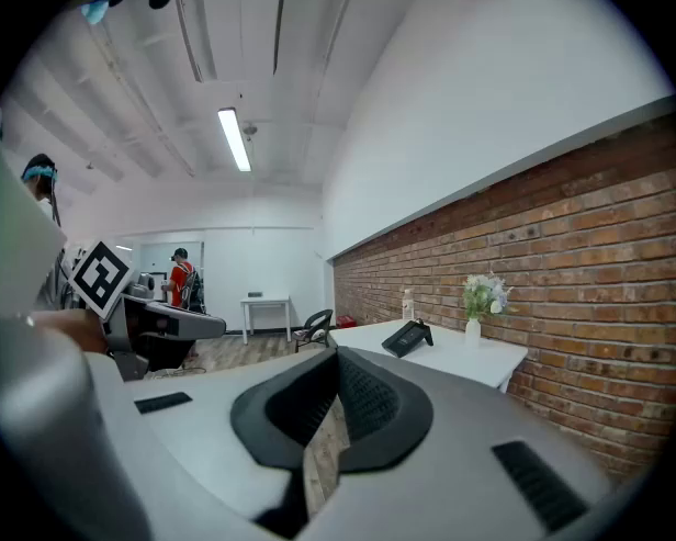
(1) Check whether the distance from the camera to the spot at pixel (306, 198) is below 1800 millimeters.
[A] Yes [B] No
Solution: [B] No
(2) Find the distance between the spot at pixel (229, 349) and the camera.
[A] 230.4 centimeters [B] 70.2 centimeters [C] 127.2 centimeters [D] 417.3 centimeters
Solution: [A] 230.4 centimeters
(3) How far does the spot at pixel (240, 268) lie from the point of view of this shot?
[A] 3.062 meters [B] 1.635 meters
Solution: [A] 3.062 meters
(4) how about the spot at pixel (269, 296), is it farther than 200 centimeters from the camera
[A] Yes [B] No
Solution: [A] Yes
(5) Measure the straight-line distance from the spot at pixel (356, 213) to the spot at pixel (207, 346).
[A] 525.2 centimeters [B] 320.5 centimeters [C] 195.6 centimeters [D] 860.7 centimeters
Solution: [B] 320.5 centimeters
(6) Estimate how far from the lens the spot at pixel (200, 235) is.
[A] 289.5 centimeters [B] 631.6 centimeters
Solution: [A] 289.5 centimeters
